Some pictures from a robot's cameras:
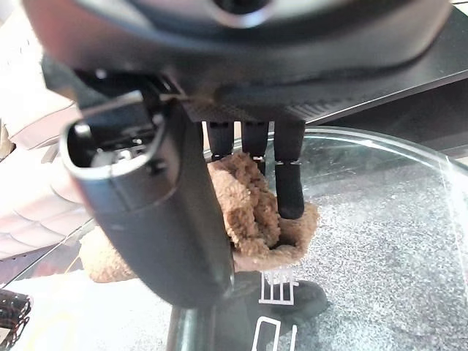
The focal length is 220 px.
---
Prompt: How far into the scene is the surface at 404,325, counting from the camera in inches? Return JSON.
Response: {"answer_in": 4.2}

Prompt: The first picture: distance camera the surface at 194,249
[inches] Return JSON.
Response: {"answer_in": 2.5}

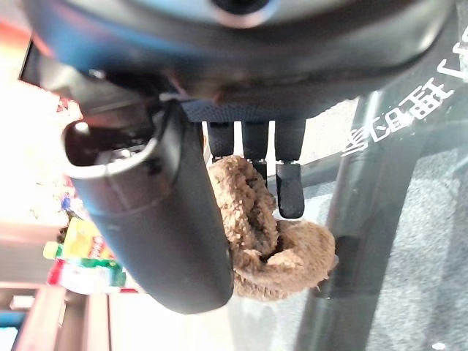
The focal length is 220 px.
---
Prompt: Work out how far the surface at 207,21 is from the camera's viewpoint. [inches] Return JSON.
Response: {"answer_in": 1.5}

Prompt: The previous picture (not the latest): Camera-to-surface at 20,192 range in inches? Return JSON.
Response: {"answer_in": 21.3}

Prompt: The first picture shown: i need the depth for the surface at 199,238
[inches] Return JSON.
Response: {"answer_in": 2.5}

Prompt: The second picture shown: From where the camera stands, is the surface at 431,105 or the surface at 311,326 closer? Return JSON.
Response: {"answer": "surface at 431,105"}

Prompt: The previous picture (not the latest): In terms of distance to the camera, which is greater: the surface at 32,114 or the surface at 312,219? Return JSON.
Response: {"answer": "surface at 32,114"}

